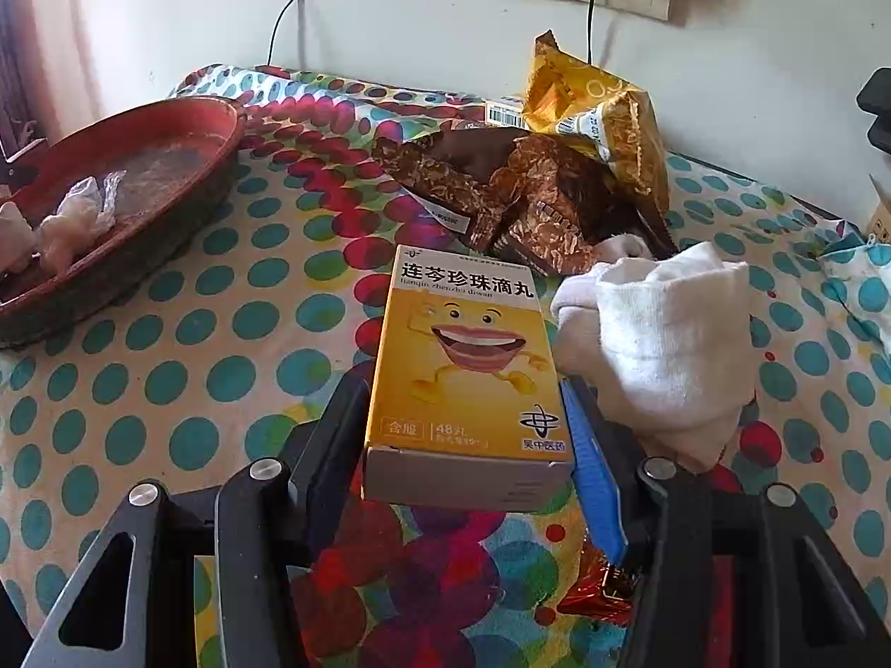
Test: the small yellow box width greater than 3 centimeters? Reply YES or NO.
=> YES
